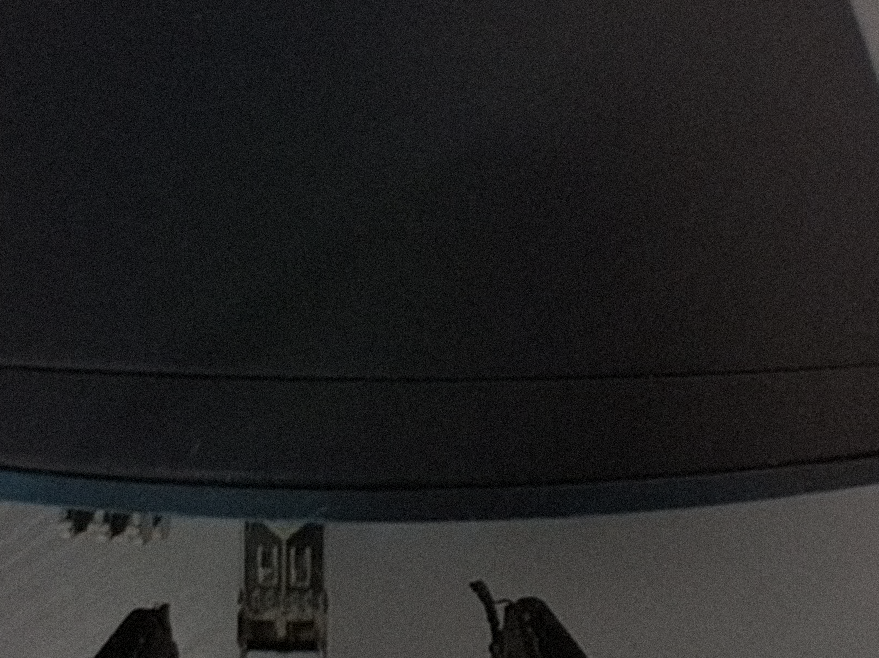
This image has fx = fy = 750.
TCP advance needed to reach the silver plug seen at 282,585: 0.5 in
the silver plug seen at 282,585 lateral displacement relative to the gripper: 0.3 in left
